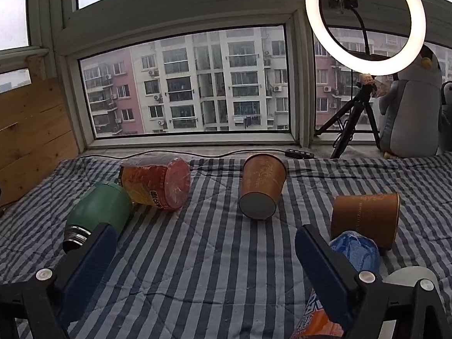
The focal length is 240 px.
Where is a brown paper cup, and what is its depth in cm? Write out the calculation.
Pixel: (264, 172)
Edge pixels: (241, 180), (280, 192)
Span in pixels = sqrt((280 - 241)^2 + (192 - 180)^2) = 41 px
Actual span: about 6.0 cm
Depth = focal length * actual span / span in pixels = 240 * 6.0 / 41 = 35.1 cm
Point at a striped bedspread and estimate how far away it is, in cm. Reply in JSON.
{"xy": [200, 305], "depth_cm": 21.8}
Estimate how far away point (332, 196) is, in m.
0.36
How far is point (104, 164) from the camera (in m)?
0.56
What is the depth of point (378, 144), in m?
0.50
